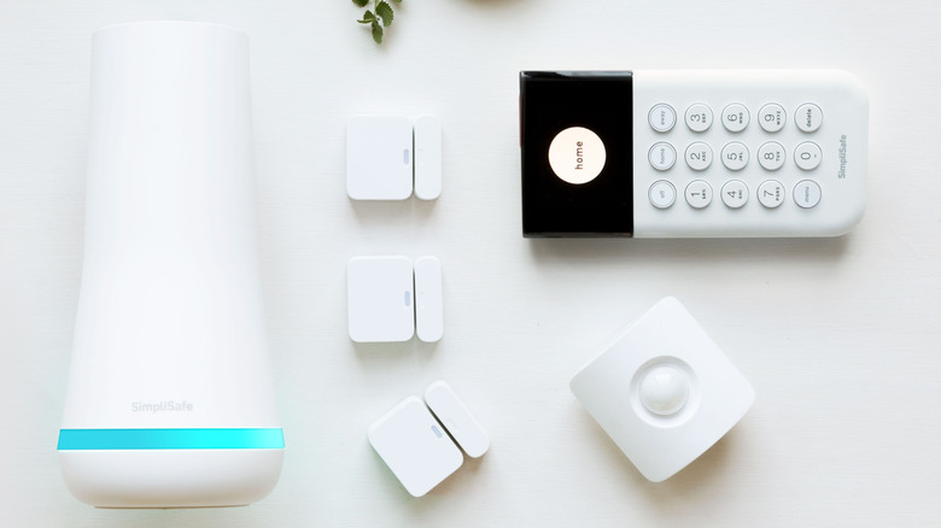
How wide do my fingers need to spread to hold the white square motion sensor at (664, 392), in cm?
6.2cm

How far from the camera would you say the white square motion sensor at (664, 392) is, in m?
0.625m

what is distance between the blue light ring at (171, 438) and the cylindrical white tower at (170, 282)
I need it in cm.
6.5cm

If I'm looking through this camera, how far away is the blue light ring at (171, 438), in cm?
59.0cm

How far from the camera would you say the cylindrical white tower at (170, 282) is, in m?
0.596m

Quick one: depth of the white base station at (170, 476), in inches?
23.2in

